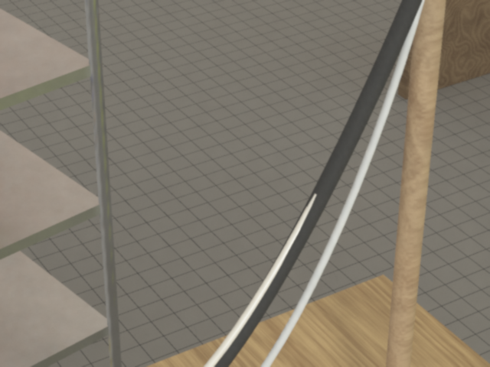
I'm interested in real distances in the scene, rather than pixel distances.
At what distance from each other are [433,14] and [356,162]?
7.298 ft

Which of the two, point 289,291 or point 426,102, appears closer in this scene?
point 426,102

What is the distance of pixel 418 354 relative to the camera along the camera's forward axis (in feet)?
3.53

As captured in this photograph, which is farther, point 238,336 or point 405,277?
point 405,277

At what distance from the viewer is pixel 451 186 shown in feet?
9.44

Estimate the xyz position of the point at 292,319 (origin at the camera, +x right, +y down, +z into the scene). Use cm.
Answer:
(3.0, 8.6, 78.8)

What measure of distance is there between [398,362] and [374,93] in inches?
9.32

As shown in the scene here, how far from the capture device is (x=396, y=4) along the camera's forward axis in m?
3.73

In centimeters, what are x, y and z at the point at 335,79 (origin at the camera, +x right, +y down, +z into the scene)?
(24.1, -27.8, 332.6)

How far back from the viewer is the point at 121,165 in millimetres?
2951

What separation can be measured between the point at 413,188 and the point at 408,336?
0.409 feet

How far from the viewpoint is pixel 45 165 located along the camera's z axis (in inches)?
68.50

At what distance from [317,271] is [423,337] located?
1.113 feet

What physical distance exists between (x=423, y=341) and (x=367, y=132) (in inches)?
79.44

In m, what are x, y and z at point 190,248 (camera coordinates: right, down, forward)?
(-0.116, 0.139, 2.666)

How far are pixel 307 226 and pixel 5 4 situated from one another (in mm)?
3110

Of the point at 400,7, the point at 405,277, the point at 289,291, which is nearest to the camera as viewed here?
the point at 400,7

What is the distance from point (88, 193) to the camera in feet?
5.51

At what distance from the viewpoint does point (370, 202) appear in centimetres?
281.9

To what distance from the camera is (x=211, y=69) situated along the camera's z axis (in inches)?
132.60

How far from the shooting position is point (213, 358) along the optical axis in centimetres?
74.8

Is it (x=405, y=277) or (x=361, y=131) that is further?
(x=405, y=277)

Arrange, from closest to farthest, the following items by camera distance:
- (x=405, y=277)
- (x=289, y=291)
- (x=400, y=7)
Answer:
(x=400, y=7), (x=405, y=277), (x=289, y=291)
